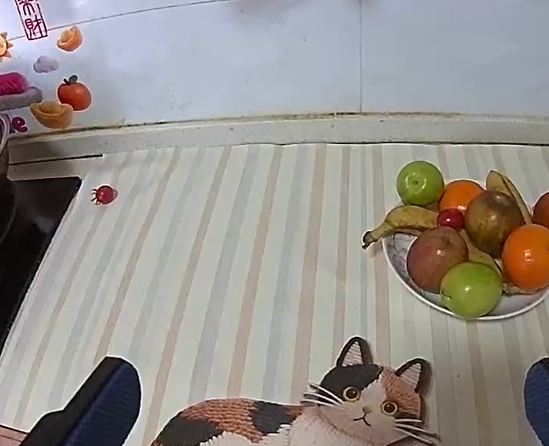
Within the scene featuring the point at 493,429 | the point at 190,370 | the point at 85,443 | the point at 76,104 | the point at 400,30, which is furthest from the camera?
the point at 76,104

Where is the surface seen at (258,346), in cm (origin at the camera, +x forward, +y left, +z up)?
(46.6, 1.8, -12.4)

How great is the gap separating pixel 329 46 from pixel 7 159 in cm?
45.8

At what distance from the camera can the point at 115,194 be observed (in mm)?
664

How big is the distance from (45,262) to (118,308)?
15.6cm

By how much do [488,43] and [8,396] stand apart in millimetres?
732

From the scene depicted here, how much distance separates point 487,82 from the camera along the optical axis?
0.581 m

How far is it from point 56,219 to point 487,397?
60.3cm

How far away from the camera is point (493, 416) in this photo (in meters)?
0.373

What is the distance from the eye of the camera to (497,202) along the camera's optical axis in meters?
0.438

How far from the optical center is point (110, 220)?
62.7 cm

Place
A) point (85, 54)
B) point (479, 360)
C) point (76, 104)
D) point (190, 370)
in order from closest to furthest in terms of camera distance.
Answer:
point (479, 360) < point (190, 370) < point (85, 54) < point (76, 104)

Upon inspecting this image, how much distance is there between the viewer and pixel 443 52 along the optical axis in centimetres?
56.2

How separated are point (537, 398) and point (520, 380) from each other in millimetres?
362

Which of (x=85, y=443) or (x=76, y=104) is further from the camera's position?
(x=76, y=104)

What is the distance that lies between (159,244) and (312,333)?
0.232 meters

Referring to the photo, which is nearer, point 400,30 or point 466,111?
point 400,30

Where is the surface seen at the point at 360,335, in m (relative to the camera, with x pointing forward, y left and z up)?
(0.458, -0.085, -0.113)

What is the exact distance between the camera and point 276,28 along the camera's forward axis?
56.9 cm

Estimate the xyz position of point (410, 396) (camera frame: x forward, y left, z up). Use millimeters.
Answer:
(405, -123, -162)

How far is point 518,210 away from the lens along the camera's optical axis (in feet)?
1.431

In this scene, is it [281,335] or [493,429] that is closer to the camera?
[493,429]

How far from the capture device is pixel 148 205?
2.093ft
